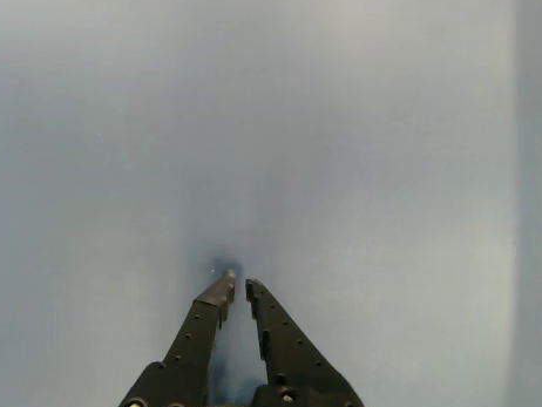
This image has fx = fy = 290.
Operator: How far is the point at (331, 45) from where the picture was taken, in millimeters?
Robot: 160 mm
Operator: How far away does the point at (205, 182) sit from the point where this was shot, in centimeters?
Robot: 14.8 cm
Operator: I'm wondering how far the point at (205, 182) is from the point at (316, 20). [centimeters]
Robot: 10.1 cm
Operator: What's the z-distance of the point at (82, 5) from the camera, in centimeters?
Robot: 13.6 cm
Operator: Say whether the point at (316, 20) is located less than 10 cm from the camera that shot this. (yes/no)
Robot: no
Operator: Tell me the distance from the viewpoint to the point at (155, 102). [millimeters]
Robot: 144 mm
